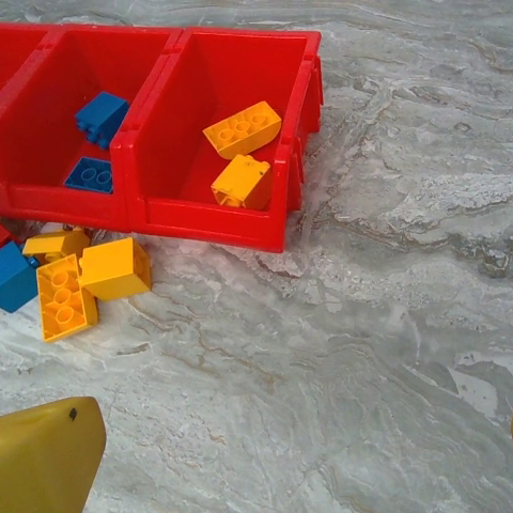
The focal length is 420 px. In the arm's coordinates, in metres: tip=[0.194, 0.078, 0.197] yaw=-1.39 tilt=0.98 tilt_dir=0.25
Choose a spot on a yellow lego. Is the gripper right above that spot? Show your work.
Yellow lego: at (251, 128)
Going straight down, the gripper lands at: (339, 471)
Gap right in the image ~ -0.061 m
Gap up in the image ~ 0.269 m
Image right, in the arm's axes = (cos(yaw), sin(yaw)) = (cos(-1.39), sin(-1.39)) = (0.180, -0.984)
Image up, in the arm's axes = (-sin(yaw), cos(yaw)) = (0.984, 0.180)
Move = gap right * image right + gap up * image up = -0.061 * (0.180, -0.984) + 0.269 * (0.984, 0.180) = (0.254, 0.108) m
Target = tip + move = (0.194, 0.078) + (0.254, 0.108) = (0.448, 0.186) m
Length of the move = sqrt(0.254**2 + 0.108**2) = 0.276 m
Lined up (within 0.02 m)? 0.276 >= 0.02, so no
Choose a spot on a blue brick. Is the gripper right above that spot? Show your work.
Blue brick: at (4, 278)
Going straight down, the gripper lands at: (339, 471)
Gap right in the image ~ -0.238 m
Gap up in the image ~ 0.128 m
Image right, in the arm's axes = (cos(yaw), sin(yaw)) = (cos(-1.39), sin(-1.39)) = (0.180, -0.984)
Image up, in the arm's axes = (-sin(yaw), cos(yaw)) = (0.984, 0.180)
Move = gap right * image right + gap up * image up = -0.238 * (0.180, -0.984) + 0.128 * (0.984, 0.180) = (0.083, 0.257) m
Target = tip + move = (0.194, 0.078) + (0.083, 0.257) = (0.277, 0.335) m
Length of the move = sqrt(0.083**2 + 0.257**2) = 0.270 m
Lined up (within 0.02 m)? 0.270 >= 0.02, so no
